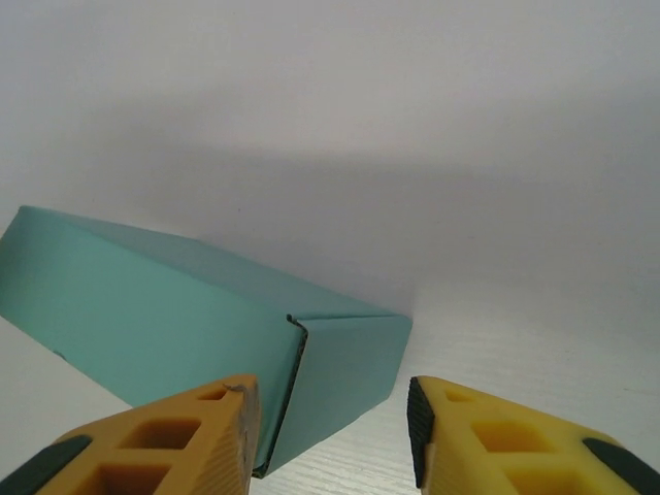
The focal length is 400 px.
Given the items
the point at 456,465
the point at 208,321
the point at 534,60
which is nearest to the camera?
the point at 456,465

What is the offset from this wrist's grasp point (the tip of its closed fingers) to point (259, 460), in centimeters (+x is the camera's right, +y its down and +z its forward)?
(-2.0, 1.9, 0.9)

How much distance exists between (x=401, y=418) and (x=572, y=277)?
9.8cm

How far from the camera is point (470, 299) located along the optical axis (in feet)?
0.600

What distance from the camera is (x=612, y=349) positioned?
6.17 inches

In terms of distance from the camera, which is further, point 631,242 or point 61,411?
point 61,411

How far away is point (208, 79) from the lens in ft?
0.917

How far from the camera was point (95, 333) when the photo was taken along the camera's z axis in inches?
5.25

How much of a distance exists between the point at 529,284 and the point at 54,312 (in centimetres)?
18.9

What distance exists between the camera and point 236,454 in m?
0.076

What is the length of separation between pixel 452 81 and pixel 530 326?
0.405 ft

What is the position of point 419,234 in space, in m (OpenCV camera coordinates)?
(0.043, -0.006, 0.198)

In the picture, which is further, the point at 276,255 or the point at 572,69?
the point at 276,255

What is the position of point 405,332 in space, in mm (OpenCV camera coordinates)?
(34, 40, 187)

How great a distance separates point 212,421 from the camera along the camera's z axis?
0.070 metres

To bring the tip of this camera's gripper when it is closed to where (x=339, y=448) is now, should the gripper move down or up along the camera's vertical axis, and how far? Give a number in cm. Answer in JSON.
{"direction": "down", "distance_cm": 6.4}

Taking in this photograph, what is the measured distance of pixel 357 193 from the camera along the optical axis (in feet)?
0.709

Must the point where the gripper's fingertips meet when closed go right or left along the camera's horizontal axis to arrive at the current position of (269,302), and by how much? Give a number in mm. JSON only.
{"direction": "left", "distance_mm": 19}

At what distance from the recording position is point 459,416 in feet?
0.234

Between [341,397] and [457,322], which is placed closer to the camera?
[341,397]

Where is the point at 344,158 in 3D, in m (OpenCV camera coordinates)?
(0.007, -0.049, 0.223)

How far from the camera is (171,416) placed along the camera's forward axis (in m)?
0.072

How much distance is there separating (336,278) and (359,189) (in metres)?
0.049

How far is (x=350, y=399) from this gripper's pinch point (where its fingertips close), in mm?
55

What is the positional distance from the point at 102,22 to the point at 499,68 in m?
0.341

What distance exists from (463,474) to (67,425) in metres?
0.332

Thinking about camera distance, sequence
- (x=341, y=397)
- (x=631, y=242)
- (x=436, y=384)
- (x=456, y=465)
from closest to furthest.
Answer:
(x=456, y=465) → (x=436, y=384) → (x=341, y=397) → (x=631, y=242)
